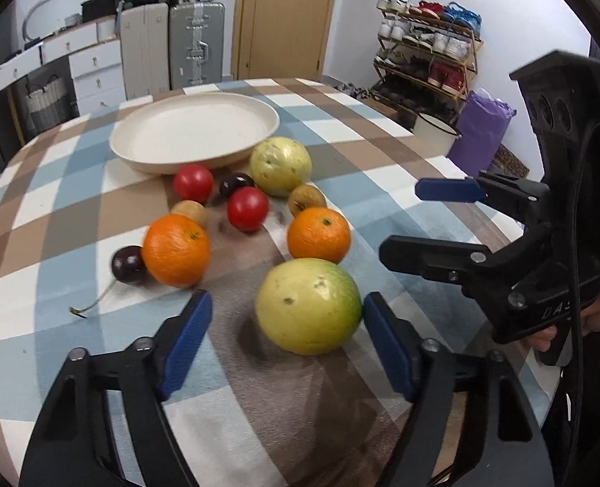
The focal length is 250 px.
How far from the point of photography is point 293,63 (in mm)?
2315

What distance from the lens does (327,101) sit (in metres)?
0.50

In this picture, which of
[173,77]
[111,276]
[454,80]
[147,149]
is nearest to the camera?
[111,276]

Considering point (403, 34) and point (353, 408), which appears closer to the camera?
point (353, 408)

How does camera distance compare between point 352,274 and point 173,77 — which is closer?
point 352,274

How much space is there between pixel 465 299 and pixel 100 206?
39.5 centimetres

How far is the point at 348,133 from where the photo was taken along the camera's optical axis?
39.0 cm

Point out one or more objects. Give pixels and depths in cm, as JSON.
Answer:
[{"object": "dark cherry", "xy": [128, 265], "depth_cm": 14.6}, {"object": "yellow-green guava", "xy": [308, 306], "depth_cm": 11.3}, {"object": "empty cream plate", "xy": [196, 132], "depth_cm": 30.6}]

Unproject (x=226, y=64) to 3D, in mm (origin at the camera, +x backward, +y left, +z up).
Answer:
(-2009, 745, 1841)

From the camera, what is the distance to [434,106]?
4.942 ft

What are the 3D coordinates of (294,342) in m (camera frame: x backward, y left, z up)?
(-0.116, 0.002, -0.049)

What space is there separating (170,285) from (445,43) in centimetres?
194.0

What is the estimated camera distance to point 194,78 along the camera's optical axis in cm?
147.4

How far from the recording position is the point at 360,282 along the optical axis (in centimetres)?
20.3

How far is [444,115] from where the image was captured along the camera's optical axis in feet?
4.72

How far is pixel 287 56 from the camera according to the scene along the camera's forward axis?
2.21 metres

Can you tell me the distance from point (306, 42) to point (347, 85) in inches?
30.50

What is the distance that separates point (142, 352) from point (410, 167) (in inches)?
15.68
